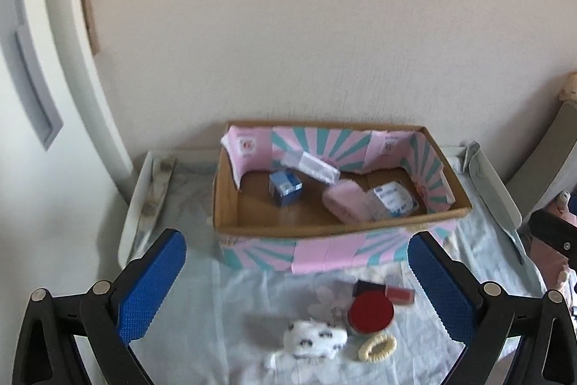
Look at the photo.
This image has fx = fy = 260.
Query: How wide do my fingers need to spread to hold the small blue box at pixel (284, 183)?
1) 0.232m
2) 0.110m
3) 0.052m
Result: 3) 0.052m
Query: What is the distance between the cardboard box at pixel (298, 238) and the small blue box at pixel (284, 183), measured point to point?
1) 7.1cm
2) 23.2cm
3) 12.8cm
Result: 3) 12.8cm
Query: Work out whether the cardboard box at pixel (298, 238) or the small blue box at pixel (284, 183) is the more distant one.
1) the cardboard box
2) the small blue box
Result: 2) the small blue box
